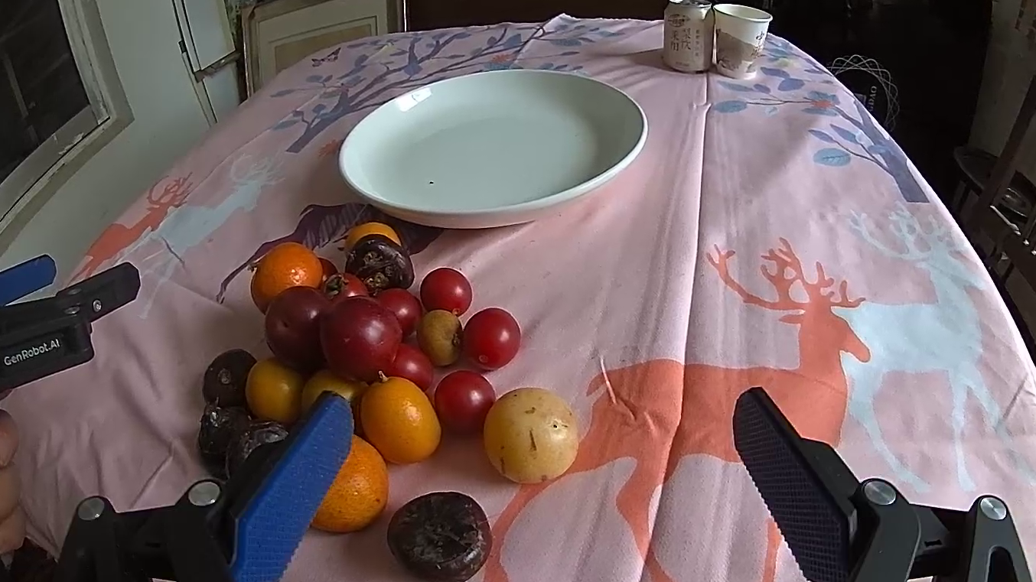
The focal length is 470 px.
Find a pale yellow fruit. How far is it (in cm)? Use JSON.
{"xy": [531, 435], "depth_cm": 18.1}
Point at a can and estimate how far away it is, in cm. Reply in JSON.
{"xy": [688, 17], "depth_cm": 49.4}
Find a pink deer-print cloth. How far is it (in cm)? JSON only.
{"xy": [769, 245], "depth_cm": 29.2}
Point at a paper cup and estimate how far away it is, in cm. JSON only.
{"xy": [739, 24], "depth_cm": 46.7}
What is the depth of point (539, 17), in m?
1.230
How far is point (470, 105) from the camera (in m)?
0.460
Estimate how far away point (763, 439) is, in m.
0.091
